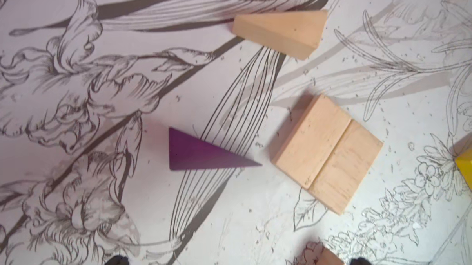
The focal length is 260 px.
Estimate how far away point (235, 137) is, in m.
0.198
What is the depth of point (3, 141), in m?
0.181
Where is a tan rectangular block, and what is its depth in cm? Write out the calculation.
Location: (346, 167)
Edge pixels: (323, 203), (369, 132)
Size in the image = sqrt((369 - 323)^2 + (203 - 132)^2) = 85 px
True size: about 5.9 cm
Distance = focal length * true size / size in the image = 260 * 5.9 / 85 = 18.0 cm
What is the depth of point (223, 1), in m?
0.206
